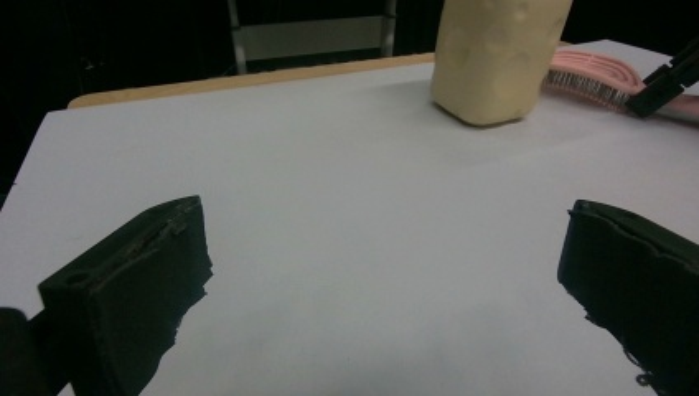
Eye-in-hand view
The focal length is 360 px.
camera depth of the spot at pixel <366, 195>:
10 in
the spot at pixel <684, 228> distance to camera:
9 in
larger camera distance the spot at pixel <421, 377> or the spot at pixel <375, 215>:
the spot at pixel <375, 215>
